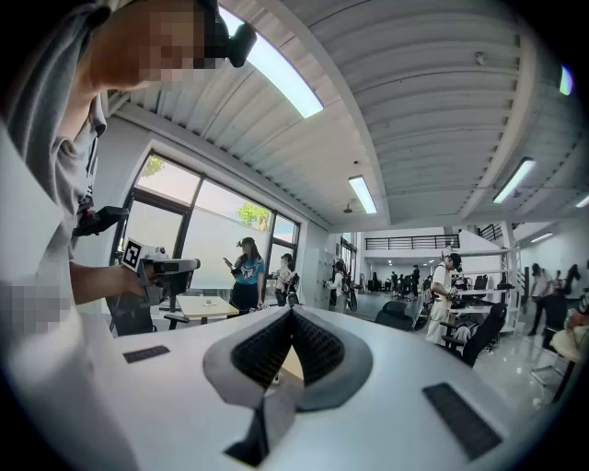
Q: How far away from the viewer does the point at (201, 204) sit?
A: 197.2 centimeters, roughly.
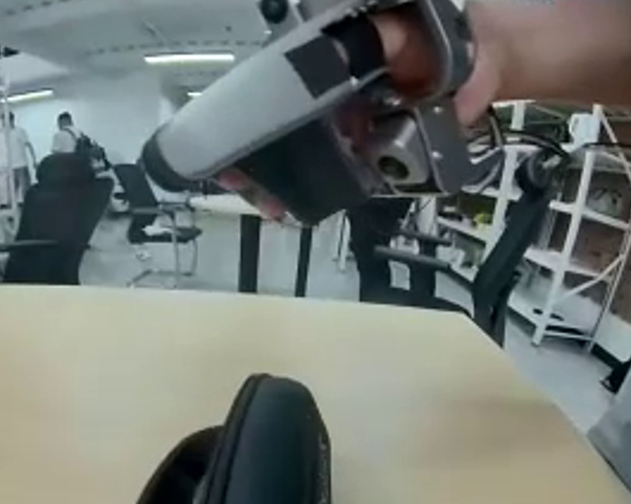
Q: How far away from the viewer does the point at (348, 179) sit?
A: 19.1 centimeters, roughly.
